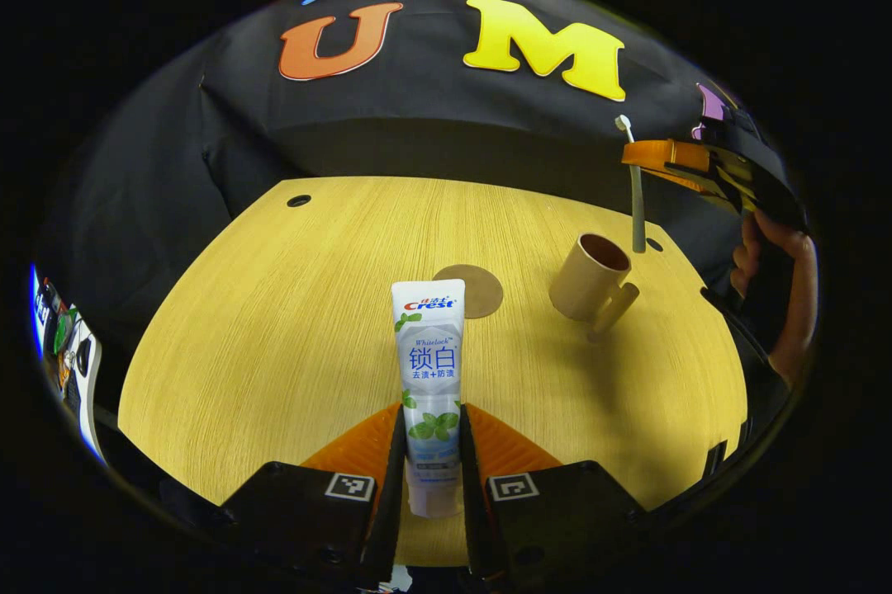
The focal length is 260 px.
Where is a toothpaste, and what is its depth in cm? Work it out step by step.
Location: (430, 364)
Edges: (401, 398), (460, 398)
Size in pixels = 460 − 401 = 59 px
Real size ≈ 2.9 cm
Distance from the camera = focal length × real size / size in pixels = 260 × 2.9 / 59 = 12.8 cm
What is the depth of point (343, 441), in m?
0.100
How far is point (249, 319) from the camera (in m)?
0.278
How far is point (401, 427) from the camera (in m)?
0.120
